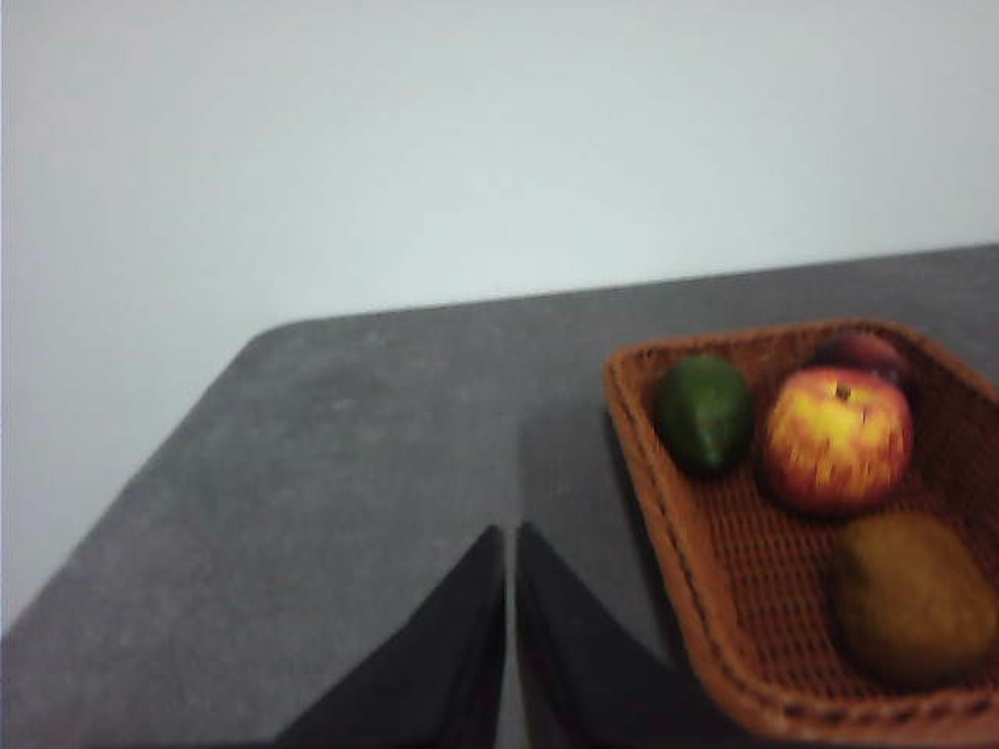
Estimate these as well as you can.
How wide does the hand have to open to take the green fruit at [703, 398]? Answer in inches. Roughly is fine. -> approx. 2 inches
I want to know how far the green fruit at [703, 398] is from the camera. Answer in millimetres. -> approx. 394 millimetres
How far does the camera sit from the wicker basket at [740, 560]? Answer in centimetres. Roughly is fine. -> approx. 35 centimetres
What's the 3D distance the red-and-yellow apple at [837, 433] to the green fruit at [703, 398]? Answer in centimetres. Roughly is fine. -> approx. 8 centimetres
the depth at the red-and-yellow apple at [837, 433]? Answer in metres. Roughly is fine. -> approx. 0.33 metres
